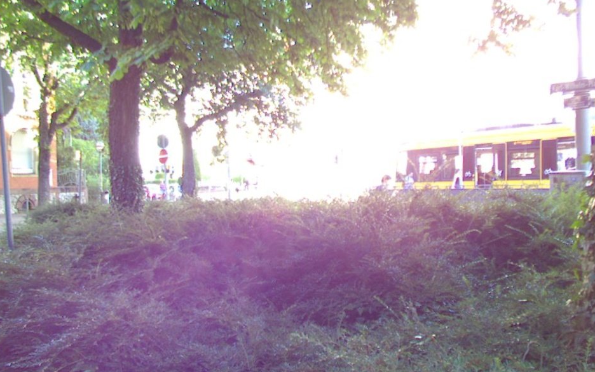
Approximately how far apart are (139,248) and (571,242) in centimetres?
372

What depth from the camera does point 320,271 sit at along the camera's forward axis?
5.52 meters

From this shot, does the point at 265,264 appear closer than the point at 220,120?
Yes

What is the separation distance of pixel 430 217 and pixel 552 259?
3.90 feet

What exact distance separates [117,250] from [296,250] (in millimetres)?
1563

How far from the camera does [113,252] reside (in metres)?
5.28

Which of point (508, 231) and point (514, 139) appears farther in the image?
point (514, 139)

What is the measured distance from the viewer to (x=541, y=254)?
6.12m

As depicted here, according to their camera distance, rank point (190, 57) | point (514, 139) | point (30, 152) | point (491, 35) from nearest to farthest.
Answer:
point (491, 35), point (190, 57), point (514, 139), point (30, 152)

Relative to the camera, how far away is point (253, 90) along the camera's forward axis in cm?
2175

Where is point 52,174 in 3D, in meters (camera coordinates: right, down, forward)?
(-13.94, -0.64, 35.87)

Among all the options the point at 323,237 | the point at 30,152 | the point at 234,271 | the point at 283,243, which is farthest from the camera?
the point at 30,152

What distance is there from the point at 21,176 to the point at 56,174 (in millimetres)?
2292

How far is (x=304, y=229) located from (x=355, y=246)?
0.84 metres

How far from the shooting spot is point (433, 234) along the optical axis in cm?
502

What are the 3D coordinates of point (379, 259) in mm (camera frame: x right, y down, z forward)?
(609, 532, 4728)

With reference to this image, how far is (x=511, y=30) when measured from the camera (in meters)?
9.00

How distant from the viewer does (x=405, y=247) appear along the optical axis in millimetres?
5281

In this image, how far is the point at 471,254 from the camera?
603cm

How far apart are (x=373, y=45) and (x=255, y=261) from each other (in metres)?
5.90

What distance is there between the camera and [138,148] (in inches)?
541

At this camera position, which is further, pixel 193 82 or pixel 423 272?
pixel 193 82

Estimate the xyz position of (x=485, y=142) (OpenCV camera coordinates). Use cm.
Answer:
(814, -182, 2759)
